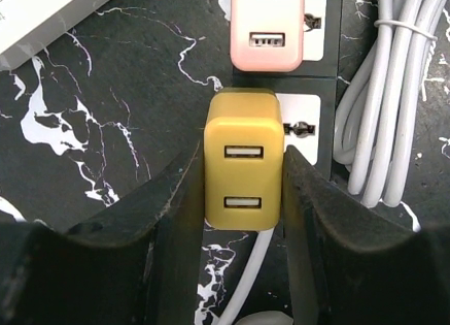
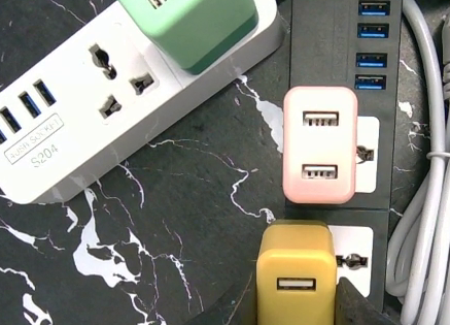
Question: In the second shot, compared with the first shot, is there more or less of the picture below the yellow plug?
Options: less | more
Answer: less

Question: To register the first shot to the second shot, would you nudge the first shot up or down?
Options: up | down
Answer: down

